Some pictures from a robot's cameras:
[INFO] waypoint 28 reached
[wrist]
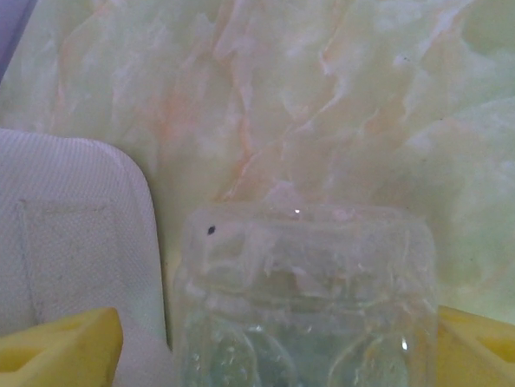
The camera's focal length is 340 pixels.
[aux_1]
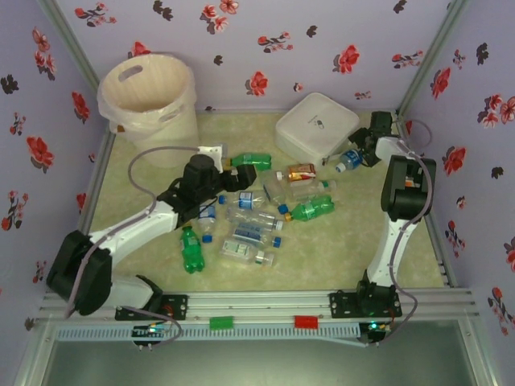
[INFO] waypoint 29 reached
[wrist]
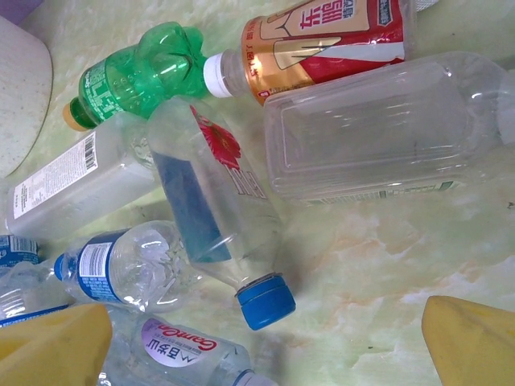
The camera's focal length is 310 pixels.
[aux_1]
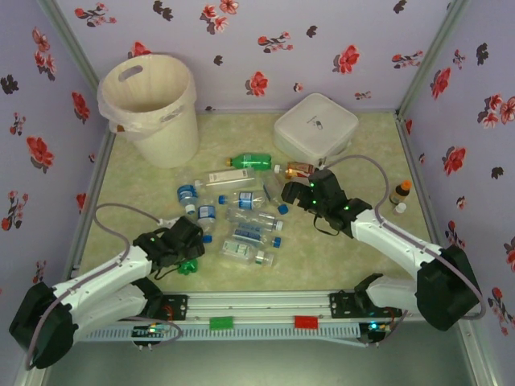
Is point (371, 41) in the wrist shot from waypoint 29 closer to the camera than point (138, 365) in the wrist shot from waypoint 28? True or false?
False
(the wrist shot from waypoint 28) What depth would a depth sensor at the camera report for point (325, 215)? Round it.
About 12 centimetres
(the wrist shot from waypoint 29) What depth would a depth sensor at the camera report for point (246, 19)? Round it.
About 26 centimetres
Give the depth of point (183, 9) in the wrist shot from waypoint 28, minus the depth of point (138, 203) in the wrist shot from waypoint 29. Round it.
-15 centimetres
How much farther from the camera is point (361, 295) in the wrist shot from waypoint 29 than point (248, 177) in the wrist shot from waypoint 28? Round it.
5 centimetres
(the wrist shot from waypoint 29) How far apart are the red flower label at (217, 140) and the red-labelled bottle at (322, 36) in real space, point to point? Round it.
About 9 centimetres
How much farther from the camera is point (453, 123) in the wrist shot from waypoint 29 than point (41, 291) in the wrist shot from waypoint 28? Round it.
4 centimetres
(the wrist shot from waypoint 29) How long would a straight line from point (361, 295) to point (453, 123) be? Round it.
About 11 centimetres
